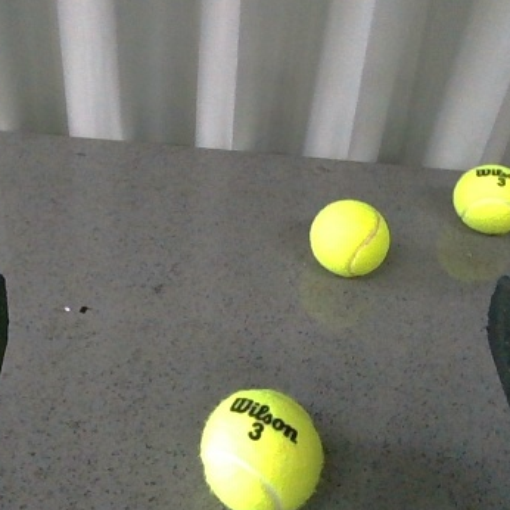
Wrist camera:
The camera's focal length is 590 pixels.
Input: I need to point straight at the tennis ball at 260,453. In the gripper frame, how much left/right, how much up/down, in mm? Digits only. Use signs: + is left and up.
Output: (-28, -209)
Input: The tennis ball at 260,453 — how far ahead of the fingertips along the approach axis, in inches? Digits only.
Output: 4.6
